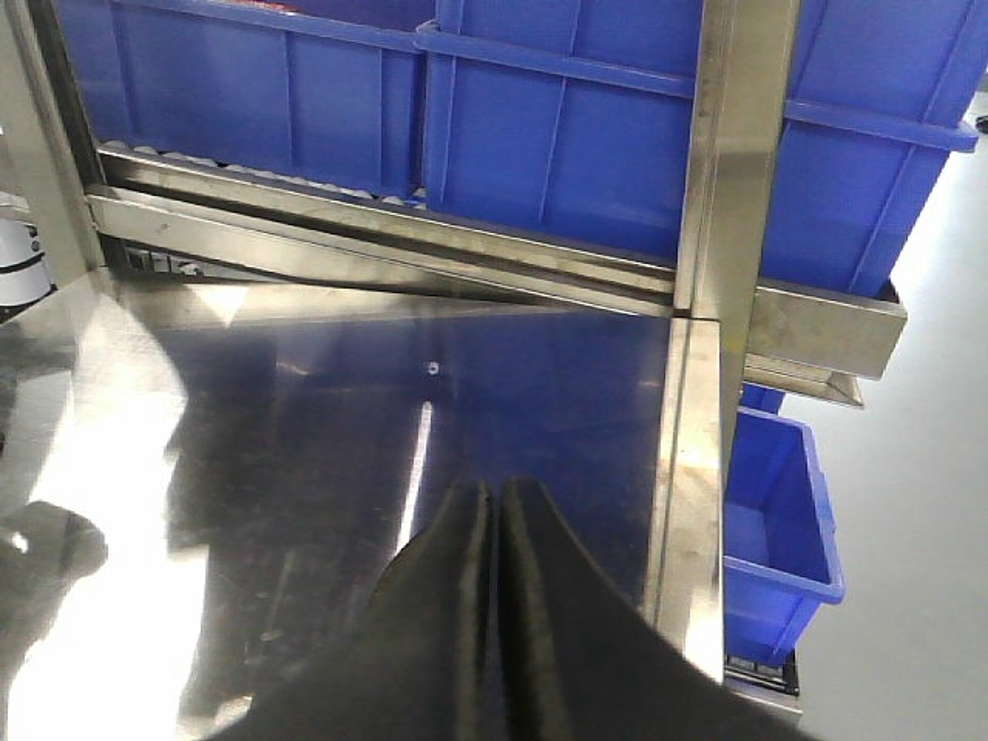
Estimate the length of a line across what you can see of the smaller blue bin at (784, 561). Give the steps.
Physical size ~ 38.6 cm
Endpoints: (784, 419), (784, 659)
Size in the image = 659 - 419 = 240 px
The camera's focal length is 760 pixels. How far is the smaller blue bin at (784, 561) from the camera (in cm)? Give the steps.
Depth = focal length * physical size / size in the image = 760 * 38.6 / 240 = 122.2 cm
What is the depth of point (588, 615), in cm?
7.9
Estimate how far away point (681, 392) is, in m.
0.555
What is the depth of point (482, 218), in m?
0.759
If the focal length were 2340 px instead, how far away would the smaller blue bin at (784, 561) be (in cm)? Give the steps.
Depth = focal length * physical size / size in the image = 2340 * 38.6 / 240 = 376.4 cm
